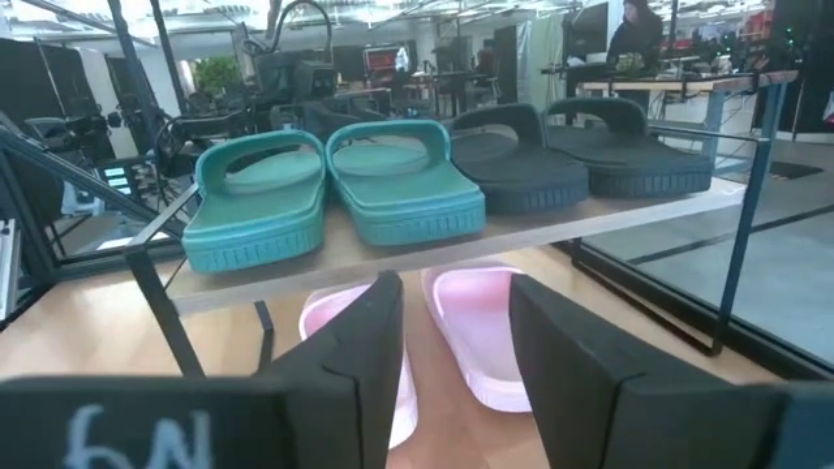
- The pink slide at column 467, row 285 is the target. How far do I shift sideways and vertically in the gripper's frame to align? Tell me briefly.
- Go 0.045 meters right and 0.169 meters down.
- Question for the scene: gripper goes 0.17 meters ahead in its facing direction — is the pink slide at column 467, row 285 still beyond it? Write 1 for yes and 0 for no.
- 1
